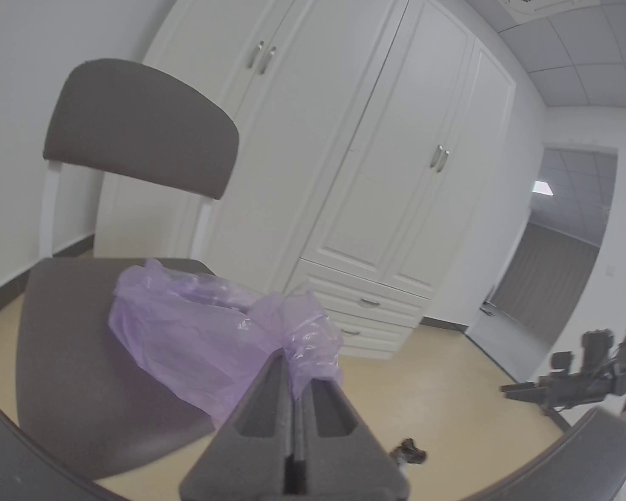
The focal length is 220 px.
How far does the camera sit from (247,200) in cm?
71.9

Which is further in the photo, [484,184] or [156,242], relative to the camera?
[484,184]

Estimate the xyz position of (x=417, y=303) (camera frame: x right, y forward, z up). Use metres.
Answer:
(0.546, 1.091, -0.277)

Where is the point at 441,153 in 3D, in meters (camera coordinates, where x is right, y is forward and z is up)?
(0.560, 0.828, 0.406)

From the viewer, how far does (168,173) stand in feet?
1.178

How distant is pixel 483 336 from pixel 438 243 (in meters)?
2.380

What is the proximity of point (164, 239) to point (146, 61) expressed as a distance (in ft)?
2.104

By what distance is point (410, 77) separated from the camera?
682mm

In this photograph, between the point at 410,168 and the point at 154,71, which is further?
the point at 410,168

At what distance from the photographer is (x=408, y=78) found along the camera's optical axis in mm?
682

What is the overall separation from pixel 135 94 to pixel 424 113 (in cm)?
94.9

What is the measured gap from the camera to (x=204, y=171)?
0.424 m

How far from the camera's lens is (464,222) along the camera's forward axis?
3.253 ft

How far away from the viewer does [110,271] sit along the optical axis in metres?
0.289

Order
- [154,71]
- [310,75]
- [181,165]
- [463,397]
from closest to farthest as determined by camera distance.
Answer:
1. [154,71]
2. [181,165]
3. [310,75]
4. [463,397]

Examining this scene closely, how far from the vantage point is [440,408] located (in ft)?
3.119

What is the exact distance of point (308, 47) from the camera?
1.880ft

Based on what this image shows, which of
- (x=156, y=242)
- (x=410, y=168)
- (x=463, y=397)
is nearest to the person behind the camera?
(x=156, y=242)

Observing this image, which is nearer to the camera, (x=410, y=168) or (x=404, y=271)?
(x=410, y=168)

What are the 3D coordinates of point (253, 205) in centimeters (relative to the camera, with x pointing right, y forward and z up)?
(-20.4, 73.1, 15.6)

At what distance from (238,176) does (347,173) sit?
0.383 m

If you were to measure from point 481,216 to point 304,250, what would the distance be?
70.60 inches

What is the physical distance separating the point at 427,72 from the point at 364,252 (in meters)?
0.806
